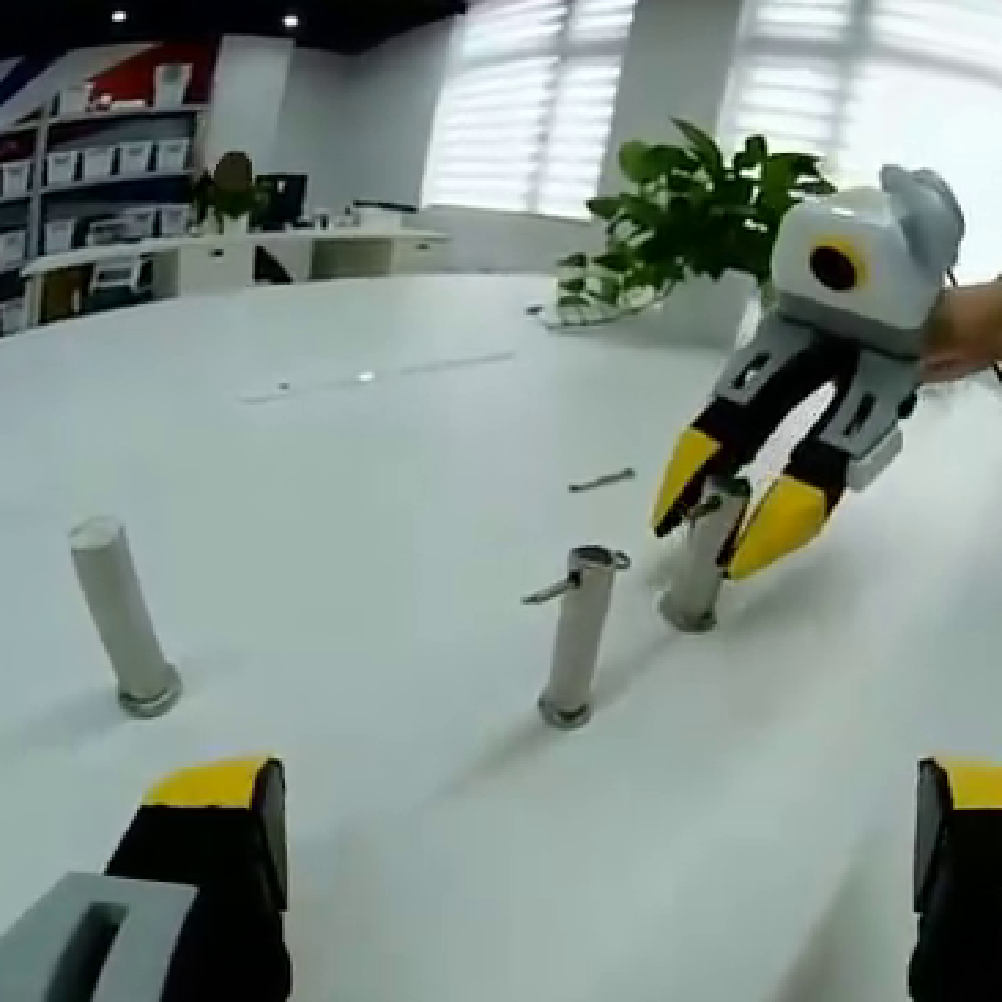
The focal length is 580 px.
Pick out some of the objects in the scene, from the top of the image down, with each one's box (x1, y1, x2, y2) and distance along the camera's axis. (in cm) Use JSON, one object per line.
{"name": "green potted plant", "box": [558, 120, 835, 345], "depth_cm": 77.1}
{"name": "white storage bin", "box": [156, 205, 192, 238], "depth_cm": 337.6}

